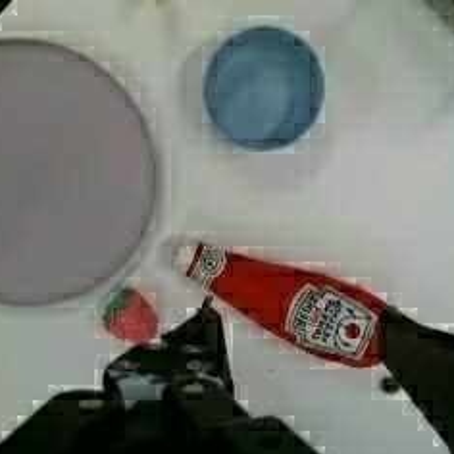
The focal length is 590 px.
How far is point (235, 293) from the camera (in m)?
0.55
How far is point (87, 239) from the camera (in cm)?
55.6
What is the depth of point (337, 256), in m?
0.58
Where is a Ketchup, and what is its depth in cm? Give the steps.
Pixel: (316, 310)
Endpoints: (270, 329), (292, 267)
Size in pixels = sqrt((292 - 270)^2 + (329 - 267)^2) = 66 px
Actual size ≈ 5.9 cm
Distance from the camera = focal length * actual size / size in pixels = 590 * 5.9 / 66 = 52.7 cm
